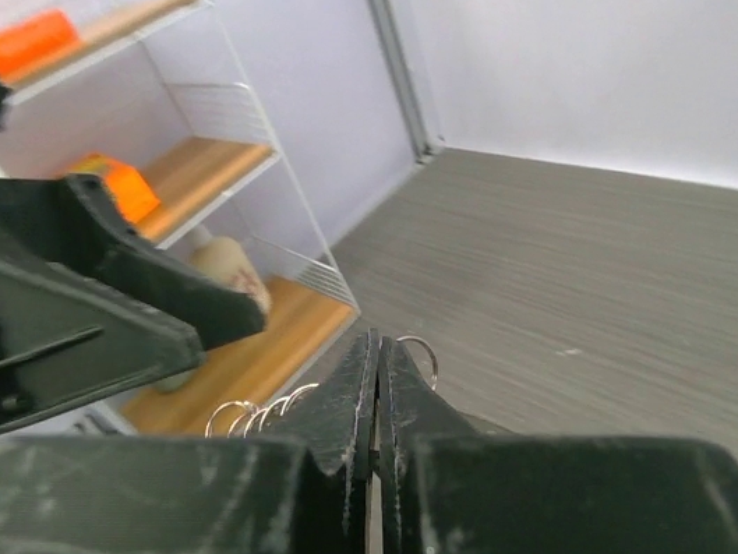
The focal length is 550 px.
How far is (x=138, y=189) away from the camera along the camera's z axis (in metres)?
0.564

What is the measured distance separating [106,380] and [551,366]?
1.538ft

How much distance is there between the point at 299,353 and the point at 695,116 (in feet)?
1.903

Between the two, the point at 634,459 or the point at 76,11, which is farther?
the point at 76,11

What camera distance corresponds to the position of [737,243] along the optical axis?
0.605m

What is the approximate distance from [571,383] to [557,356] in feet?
0.122

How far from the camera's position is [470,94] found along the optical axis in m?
0.902

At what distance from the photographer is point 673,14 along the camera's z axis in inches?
24.35

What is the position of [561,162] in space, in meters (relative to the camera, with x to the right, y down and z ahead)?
(0.304, -0.180, 0.854)

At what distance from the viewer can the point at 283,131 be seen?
844 millimetres

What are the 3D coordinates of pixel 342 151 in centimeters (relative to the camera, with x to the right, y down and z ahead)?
(-4.4, -21.2, 93.1)

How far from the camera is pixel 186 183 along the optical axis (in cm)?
58.9

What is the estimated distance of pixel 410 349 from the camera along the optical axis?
2.127ft

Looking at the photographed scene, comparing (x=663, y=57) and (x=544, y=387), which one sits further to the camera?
(x=663, y=57)

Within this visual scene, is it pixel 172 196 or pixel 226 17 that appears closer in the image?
pixel 172 196

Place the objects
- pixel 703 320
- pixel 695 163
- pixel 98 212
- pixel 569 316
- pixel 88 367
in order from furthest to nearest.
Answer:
pixel 695 163
pixel 569 316
pixel 703 320
pixel 98 212
pixel 88 367

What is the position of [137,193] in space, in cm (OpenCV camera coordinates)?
(-23.5, -8.5, 56.3)

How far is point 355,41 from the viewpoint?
0.893 metres

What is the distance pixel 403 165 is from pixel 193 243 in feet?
1.572

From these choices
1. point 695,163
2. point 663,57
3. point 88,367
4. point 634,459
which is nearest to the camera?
point 634,459

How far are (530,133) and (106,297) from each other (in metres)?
0.790

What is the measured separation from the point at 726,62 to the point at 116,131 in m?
0.712

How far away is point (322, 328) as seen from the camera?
0.710m
